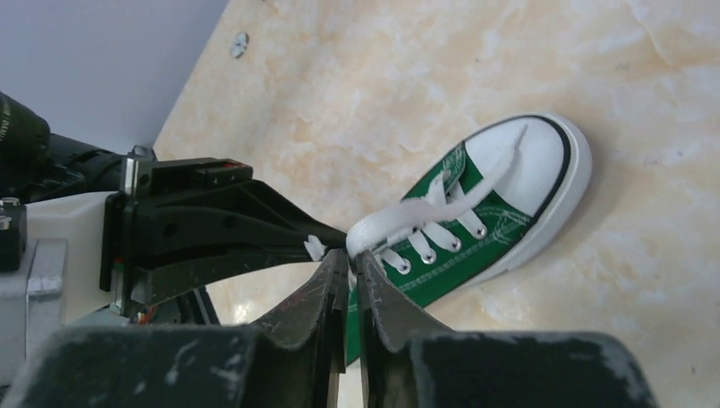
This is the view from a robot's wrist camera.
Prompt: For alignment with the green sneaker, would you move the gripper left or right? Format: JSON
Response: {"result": "right"}

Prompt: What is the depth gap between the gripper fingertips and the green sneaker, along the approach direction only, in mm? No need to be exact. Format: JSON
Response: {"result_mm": 58}

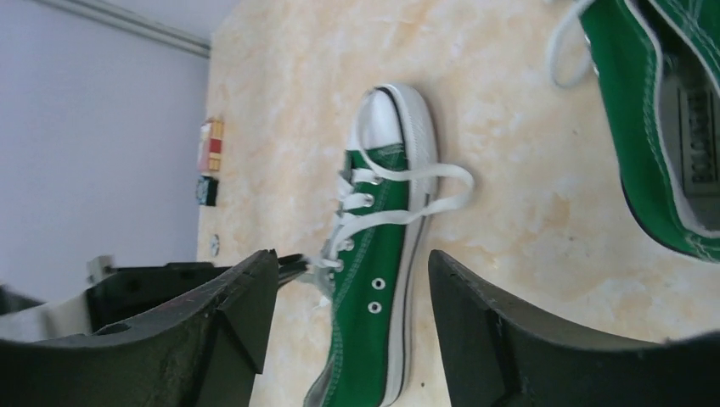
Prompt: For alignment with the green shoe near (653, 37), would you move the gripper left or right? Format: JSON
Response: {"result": "right"}

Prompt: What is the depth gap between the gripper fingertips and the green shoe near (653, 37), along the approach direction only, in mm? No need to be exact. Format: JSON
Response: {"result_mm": 49}

